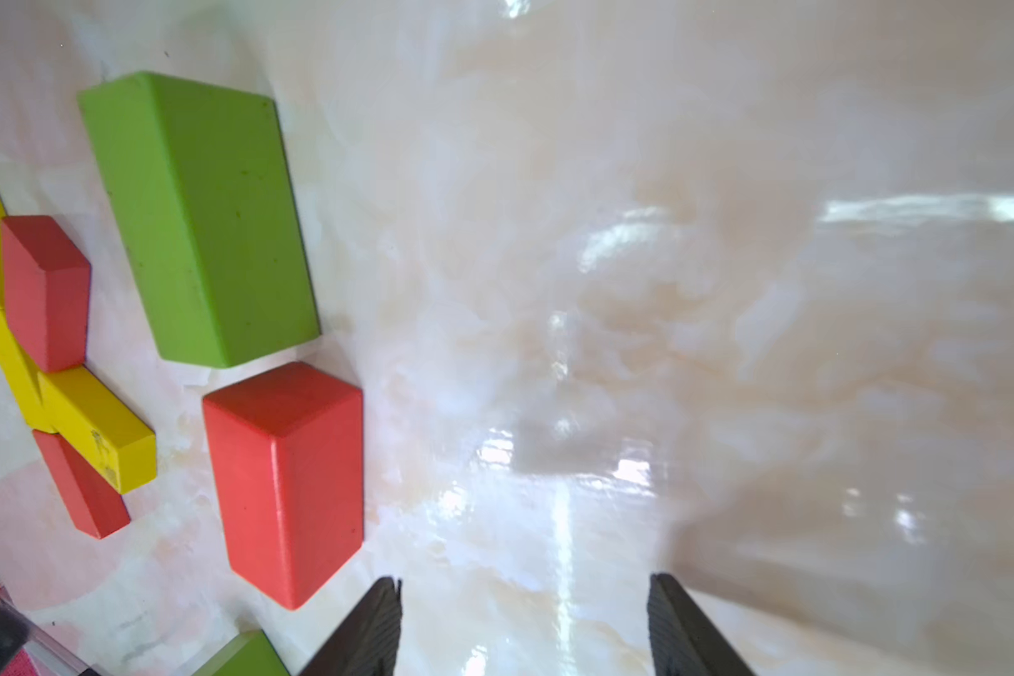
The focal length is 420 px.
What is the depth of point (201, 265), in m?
0.095
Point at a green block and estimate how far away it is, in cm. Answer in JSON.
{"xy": [185, 139], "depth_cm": 9.0}
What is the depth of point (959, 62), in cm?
6.0
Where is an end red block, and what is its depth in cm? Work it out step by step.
Location: (93, 504)
Edge pixels: (60, 435), (109, 534)
Apparent size = sqrt((109 - 60)^2 + (534 - 435)^2) = 110 px
Actual size ≈ 5.7 cm
Depth = focal length * actual size / apparent size = 420 * 5.7 / 110 = 21.8 cm
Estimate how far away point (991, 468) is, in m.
0.071
